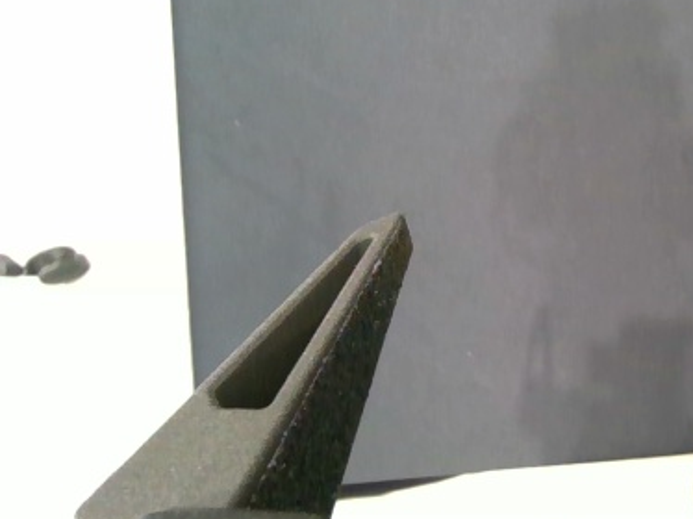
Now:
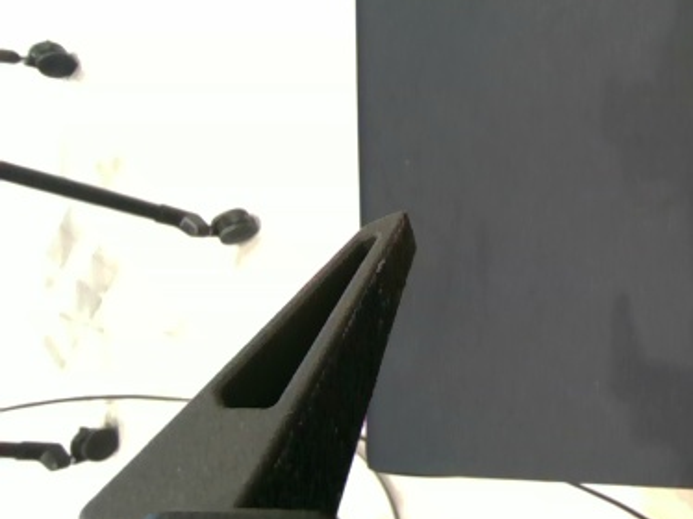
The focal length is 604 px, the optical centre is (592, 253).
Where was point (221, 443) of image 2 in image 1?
on the gripper
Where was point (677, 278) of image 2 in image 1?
[548, 231]
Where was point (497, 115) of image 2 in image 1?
[336, 63]
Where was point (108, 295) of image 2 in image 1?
out of view
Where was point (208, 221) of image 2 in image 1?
[20, 257]
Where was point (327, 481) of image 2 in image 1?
on the gripper
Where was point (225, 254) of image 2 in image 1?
[44, 295]
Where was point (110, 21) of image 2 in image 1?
out of view
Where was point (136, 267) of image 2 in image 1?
out of view
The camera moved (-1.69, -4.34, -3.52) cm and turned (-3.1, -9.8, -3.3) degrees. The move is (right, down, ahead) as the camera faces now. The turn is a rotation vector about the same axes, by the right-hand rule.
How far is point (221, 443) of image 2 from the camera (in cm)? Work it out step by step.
In image 1: it moves with the camera, so can't triangulate
Estimated depth ≈ 7.3 cm
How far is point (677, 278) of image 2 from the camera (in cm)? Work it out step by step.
In image 1: (548, 231)
Lens distortion: small
Without the rotation = (548, 231) rotated by (3.1, 9.8, 3.3) degrees = (654, 199)
Disparity in y = 199 − 278 = -79 px
Pixels from centre = 199 − 253 = -54 px
Depth = (focal length × move down − pixels from centre × move ahead) / disparity = (604 × (-4.34) − (-54) × (-3.52)) / (-79) = (-2621.36 − 190.08) / (-79) = -2811.44 / (-79) = 35.6 cm
